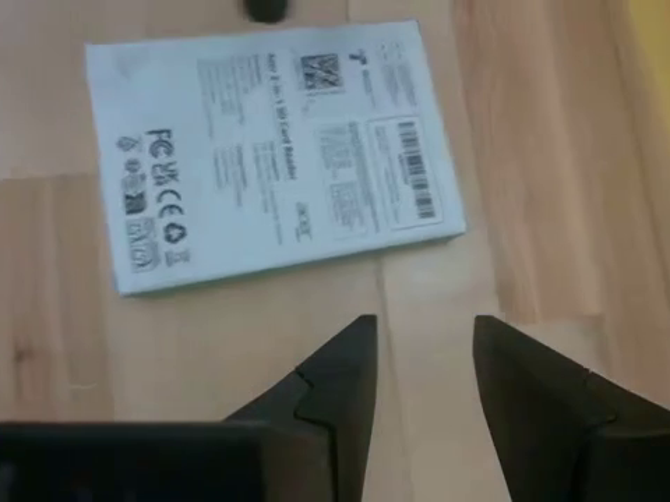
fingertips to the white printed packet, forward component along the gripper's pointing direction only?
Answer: 6 cm
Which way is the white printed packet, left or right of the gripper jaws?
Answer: Left
